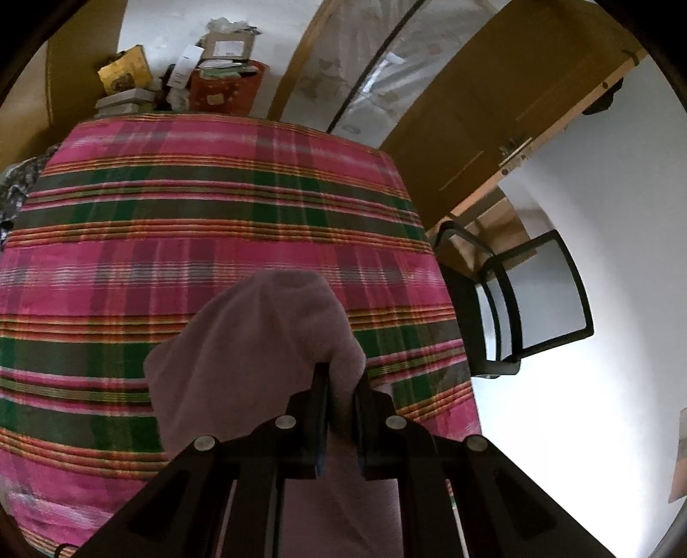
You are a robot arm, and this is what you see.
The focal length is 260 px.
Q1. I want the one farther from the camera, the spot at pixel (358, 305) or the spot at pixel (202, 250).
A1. The spot at pixel (358, 305).

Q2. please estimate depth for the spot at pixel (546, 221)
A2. 0.82 metres.

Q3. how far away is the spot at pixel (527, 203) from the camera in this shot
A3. 0.90 metres.

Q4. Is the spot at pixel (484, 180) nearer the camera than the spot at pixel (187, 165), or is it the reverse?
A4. The spot at pixel (187, 165).

